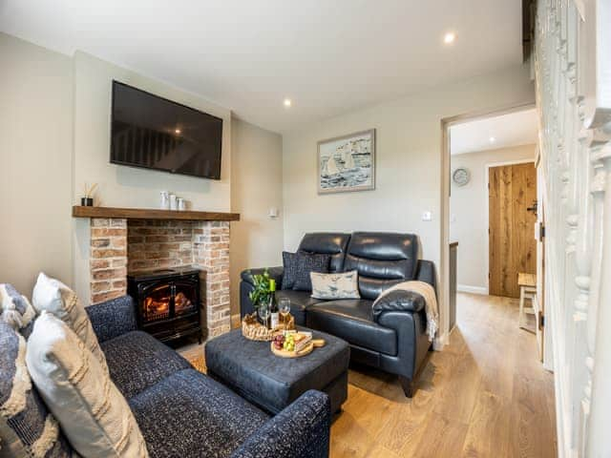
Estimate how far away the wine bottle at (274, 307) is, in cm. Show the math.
Edge pixels: (273, 278), (274, 329)
True size ≈ 33.6 cm
Size in the image = √((274 - 273)² + (329 - 278)²) = 51 px
Focal length ≈ 270 px
Depth = focal length × true size / size in the image = 270 × 33.6 / 51 = 177.9 cm
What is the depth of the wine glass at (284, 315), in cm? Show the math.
Edge pixels: (284, 297), (284, 328)
True size ≈ 20.8 cm
Size in the image = 328 - 297 = 31 px
Depth = focal length × true size / size in the image = 270 × 20.8 / 31 = 181.2 cm
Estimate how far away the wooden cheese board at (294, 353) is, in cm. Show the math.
Edge pixels: (270, 349), (324, 344)
True size ≈ 30.5 cm
Size in the image = √((324 - 270)² + (349 - 344)²) = 54 px
Depth = focal length × true size / size in the image = 270 × 30.5 / 54 = 152.5 cm
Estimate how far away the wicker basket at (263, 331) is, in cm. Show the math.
Edge pixels: (241, 327), (295, 327)
True size ≈ 34.6 cm
Size in the image = 295 - 241 = 54 px
Depth = focal length × true size / size in the image = 270 × 34.6 / 54 = 173.0 cm
